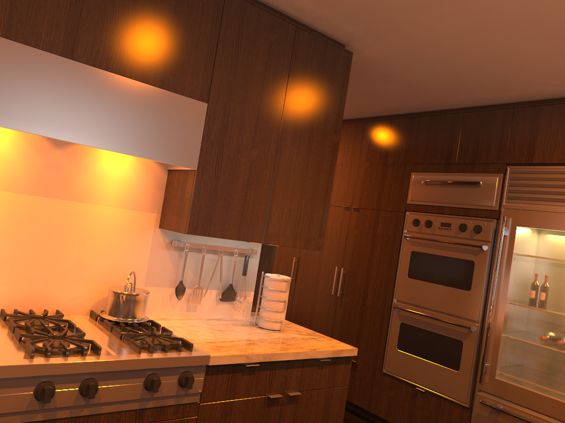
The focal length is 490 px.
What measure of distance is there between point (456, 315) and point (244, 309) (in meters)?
1.59

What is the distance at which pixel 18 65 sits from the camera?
1797 millimetres

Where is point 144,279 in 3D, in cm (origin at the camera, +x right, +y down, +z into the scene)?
(-70, 35, 249)

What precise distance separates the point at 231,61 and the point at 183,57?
10.1 inches

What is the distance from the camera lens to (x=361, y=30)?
264cm

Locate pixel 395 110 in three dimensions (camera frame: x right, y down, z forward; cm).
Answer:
(95, -85, 411)

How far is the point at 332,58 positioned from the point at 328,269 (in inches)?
89.6

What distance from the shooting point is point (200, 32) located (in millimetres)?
2247

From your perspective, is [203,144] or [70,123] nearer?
[70,123]

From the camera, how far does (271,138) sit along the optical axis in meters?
2.55

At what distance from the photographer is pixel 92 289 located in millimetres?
2330

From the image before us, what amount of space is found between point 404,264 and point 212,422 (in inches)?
90.2

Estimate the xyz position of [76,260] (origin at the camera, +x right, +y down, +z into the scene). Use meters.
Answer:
(-0.96, 0.23, 2.28)

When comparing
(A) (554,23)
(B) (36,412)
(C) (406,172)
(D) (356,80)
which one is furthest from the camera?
(C) (406,172)

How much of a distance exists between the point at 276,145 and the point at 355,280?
2.07m

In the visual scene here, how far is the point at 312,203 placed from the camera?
275 cm

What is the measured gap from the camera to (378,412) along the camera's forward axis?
3900 mm

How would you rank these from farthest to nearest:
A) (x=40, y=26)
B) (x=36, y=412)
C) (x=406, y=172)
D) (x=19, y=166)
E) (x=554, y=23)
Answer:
(x=406, y=172), (x=554, y=23), (x=19, y=166), (x=40, y=26), (x=36, y=412)

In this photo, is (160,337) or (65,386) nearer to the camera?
(65,386)

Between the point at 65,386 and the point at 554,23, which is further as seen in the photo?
the point at 554,23

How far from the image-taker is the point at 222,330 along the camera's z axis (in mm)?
2467

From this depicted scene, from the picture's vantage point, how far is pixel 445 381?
348 centimetres

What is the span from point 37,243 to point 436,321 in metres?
2.73
